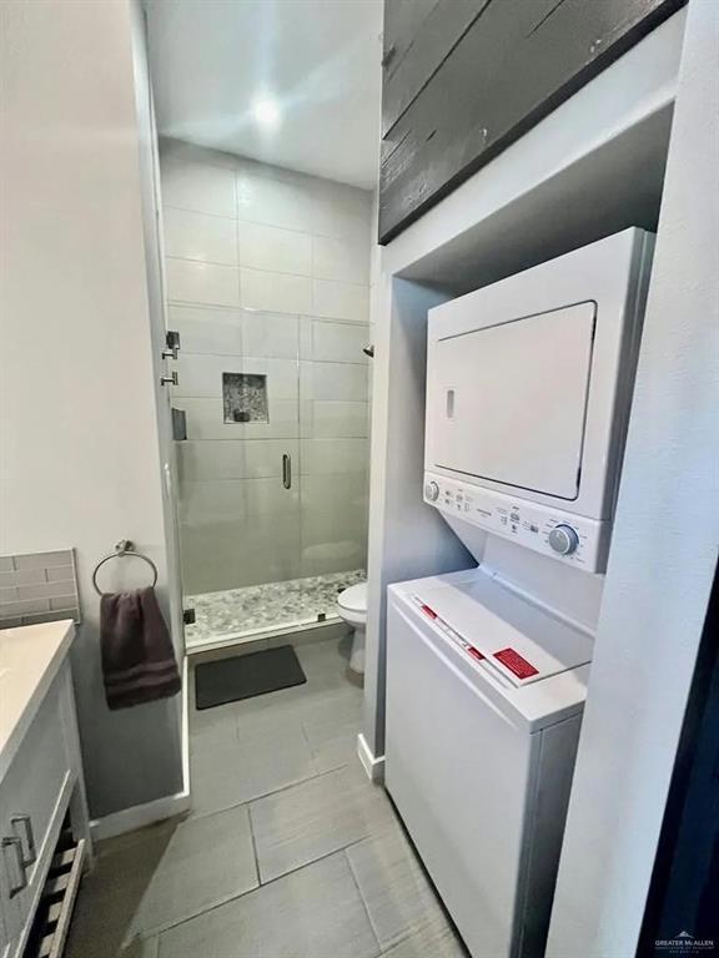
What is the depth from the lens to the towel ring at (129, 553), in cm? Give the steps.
Opposite edges: (92, 571), (158, 571)
Actual size across the view: about 20.3 cm
Apparent size = 158 - 92 = 66 px
Focal length: about 400 px
Depth = focal length * actual size / apparent size = 400 * 20.3 / 66 = 123.0 cm
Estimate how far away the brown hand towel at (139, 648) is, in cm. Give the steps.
Opposite edges: (129, 591), (145, 703)
Actual size across the view: about 35.6 cm
Apparent size = sqrt((145 - 129)^2 + (703 - 591)^2) = 113 px
Depth = focal length * actual size / apparent size = 400 * 35.6 / 113 = 126.0 cm
